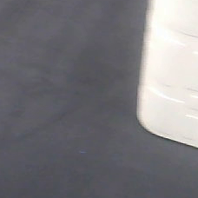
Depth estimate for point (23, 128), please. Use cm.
45.4 cm
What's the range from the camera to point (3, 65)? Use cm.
51.5 cm
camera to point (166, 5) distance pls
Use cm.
31.5 cm
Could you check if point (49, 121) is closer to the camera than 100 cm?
yes
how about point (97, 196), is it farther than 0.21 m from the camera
yes
